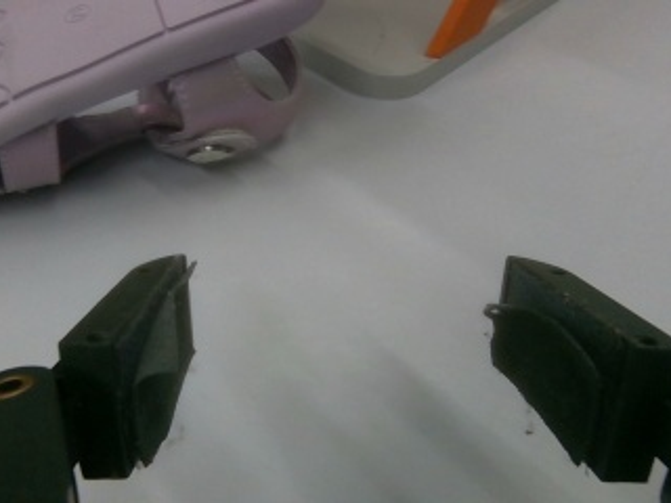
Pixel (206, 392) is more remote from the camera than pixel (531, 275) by 3.8 cm.
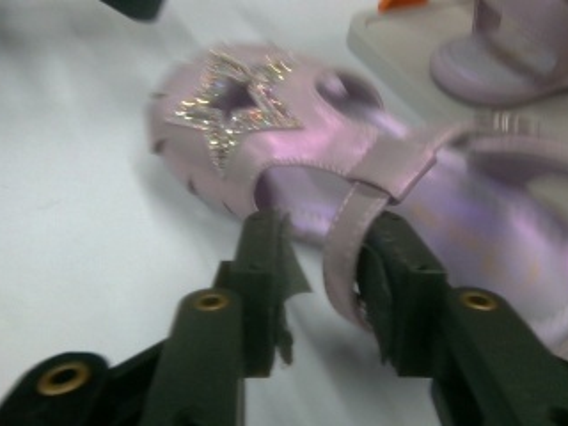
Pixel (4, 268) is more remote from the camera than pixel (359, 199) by 5.1 cm.
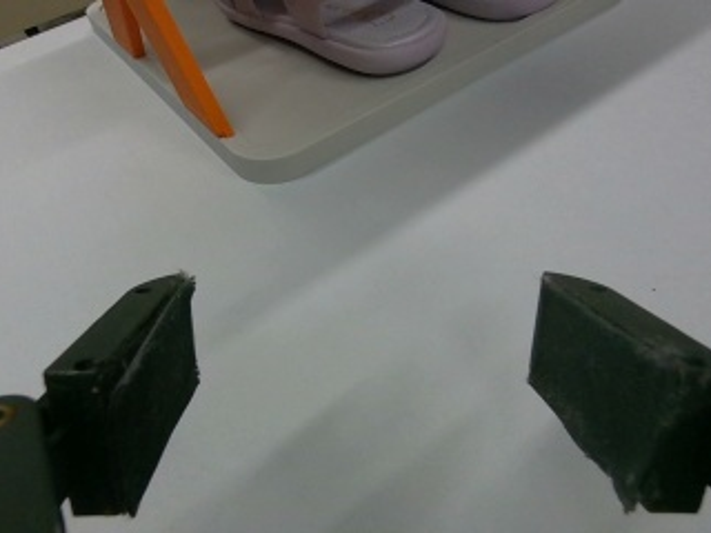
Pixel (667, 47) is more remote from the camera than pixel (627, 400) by 16.3 cm.
